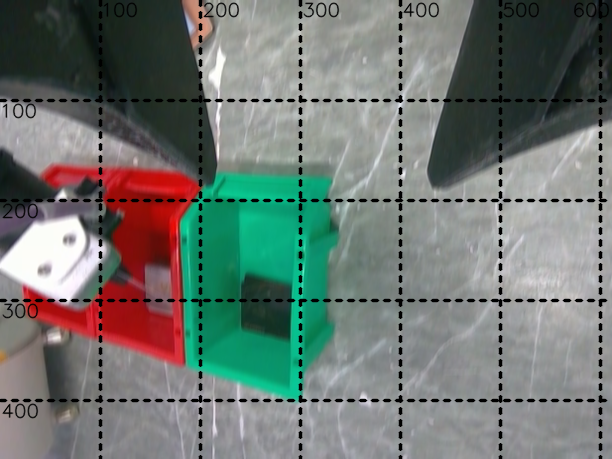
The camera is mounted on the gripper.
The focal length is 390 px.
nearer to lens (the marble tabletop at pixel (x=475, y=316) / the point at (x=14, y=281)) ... The marble tabletop at pixel (x=475, y=316)
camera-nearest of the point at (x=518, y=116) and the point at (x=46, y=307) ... The point at (x=518, y=116)
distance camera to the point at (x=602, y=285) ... 28.5 centimetres
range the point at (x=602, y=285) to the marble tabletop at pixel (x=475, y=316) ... 9.3 centimetres
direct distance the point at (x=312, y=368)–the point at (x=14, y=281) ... 50.4 centimetres
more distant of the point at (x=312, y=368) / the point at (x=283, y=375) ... The point at (x=312, y=368)
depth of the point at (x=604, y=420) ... 30.0 centimetres
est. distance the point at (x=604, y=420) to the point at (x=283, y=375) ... 25.6 centimetres
